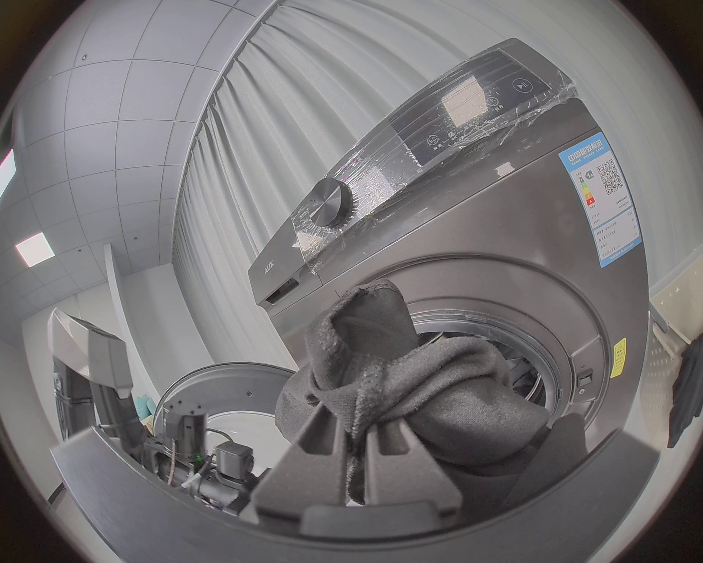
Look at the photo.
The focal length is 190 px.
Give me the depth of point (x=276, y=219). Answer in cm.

Approx. 102.3 cm

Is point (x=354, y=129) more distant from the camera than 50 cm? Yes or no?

Yes

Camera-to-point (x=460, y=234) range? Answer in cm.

Approx. 16.2 cm

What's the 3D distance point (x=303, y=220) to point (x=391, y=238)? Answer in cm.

Approx. 13.7 cm

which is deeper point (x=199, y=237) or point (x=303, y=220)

Point (x=199, y=237)

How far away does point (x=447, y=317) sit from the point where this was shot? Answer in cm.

Approx. 20.0 cm

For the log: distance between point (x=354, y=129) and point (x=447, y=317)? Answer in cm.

Approx. 86.2 cm

